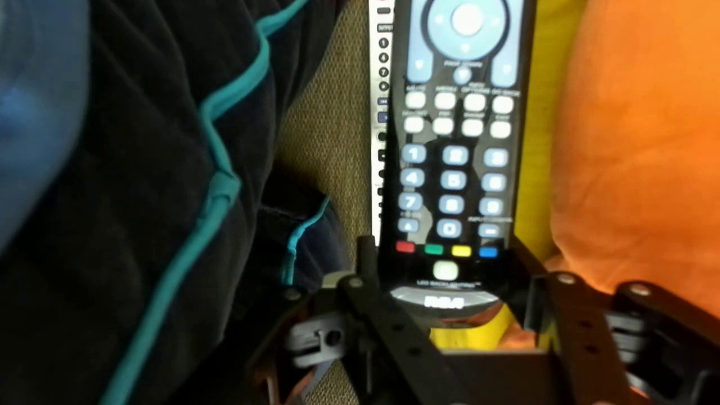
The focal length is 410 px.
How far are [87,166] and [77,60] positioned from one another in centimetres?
2.1

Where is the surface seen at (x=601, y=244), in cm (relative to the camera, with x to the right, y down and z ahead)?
(8.7, 1.4, 15.0)

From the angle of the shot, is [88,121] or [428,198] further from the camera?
[428,198]

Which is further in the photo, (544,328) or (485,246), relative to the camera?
(485,246)

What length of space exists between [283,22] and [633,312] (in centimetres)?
15.7

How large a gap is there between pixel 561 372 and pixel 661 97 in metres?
0.099

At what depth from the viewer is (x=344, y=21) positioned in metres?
0.275

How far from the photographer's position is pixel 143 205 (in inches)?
3.55

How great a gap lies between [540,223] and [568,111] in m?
0.087

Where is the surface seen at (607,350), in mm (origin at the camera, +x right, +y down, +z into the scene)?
(52, 31, 87)

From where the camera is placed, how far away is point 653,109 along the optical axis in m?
0.133

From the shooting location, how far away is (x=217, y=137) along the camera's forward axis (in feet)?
0.396

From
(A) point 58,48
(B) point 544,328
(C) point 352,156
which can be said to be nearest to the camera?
(A) point 58,48

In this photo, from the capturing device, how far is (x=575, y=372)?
78 mm

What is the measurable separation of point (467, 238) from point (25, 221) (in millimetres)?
128

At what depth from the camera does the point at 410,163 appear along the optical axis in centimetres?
15.1

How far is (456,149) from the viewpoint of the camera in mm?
149

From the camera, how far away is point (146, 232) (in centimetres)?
9.1

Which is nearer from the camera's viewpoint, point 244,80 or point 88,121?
point 88,121

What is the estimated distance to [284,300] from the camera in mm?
114

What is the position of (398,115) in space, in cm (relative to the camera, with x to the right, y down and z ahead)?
(1.3, -3.2, 14.9)

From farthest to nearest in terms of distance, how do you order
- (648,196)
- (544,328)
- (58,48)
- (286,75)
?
(286,75)
(648,196)
(544,328)
(58,48)

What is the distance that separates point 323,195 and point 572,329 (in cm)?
21.2
